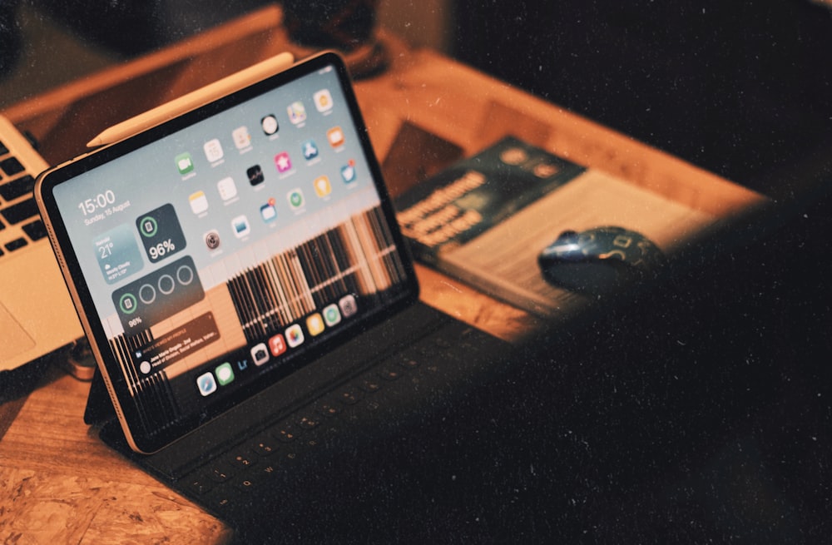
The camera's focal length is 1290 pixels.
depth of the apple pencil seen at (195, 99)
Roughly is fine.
Roughly 87 centimeters from the viewpoint.
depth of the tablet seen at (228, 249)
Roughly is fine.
Roughly 88 centimeters from the viewpoint.
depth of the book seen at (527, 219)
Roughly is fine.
Roughly 102 centimeters from the viewpoint.
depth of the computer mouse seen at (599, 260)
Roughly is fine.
Roughly 99 centimeters from the viewpoint.
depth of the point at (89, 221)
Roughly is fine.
Roughly 83 centimeters from the viewpoint.
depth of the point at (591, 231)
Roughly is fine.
Roughly 100 centimeters from the viewpoint.
